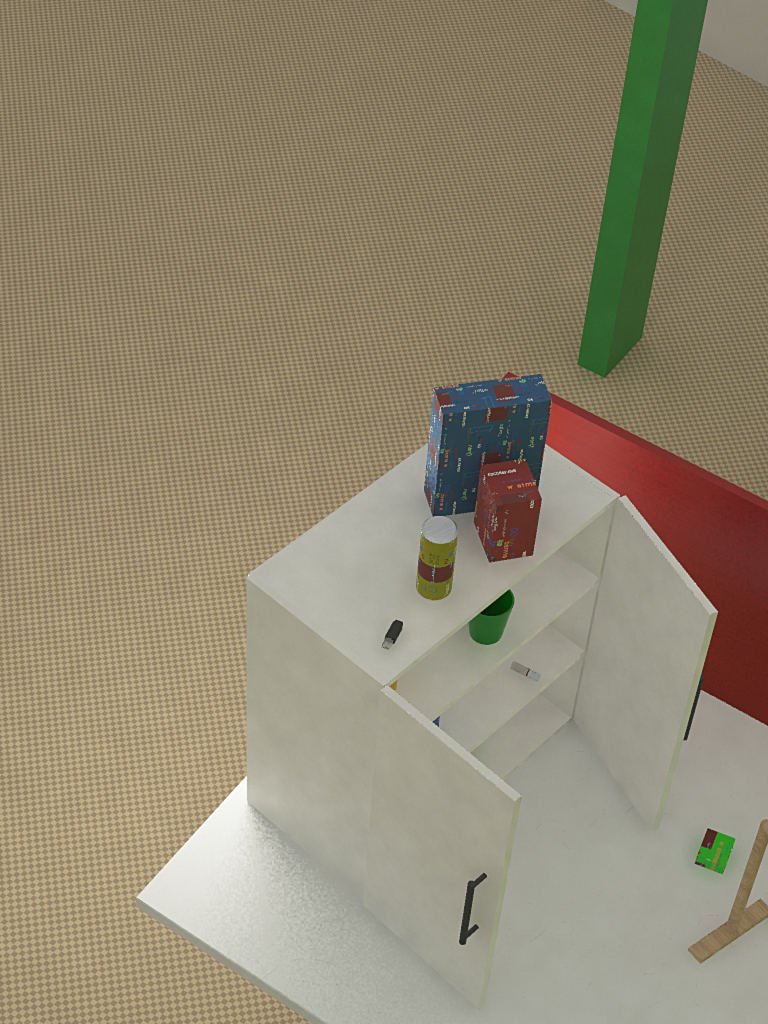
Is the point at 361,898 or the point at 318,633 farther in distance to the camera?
the point at 361,898

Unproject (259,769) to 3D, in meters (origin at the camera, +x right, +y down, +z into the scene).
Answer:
(-0.203, 0.420, 3.275)

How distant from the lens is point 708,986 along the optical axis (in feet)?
10.447

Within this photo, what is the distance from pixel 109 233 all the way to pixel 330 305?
645 mm

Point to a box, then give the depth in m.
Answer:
[507,510], 2.915 m

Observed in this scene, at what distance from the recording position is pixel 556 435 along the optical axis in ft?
11.877

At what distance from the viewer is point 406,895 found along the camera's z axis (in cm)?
311.0

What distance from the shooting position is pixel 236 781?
418.3 centimetres

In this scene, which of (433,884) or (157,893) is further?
(157,893)

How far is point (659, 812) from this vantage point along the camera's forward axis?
333.4cm

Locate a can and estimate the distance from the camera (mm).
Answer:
[436,557], 2865 mm

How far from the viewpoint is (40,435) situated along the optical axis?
15.840ft

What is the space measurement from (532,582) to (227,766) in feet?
3.976

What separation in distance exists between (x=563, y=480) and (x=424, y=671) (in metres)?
0.367

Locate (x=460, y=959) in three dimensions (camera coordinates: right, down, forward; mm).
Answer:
(118, 689, 3088)

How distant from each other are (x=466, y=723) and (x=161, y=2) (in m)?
3.487

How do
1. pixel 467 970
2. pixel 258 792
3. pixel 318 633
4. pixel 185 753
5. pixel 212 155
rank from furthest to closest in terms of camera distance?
pixel 212 155 > pixel 185 753 > pixel 258 792 > pixel 467 970 > pixel 318 633

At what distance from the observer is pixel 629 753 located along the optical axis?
11.010ft

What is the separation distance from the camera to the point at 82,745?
422.5cm
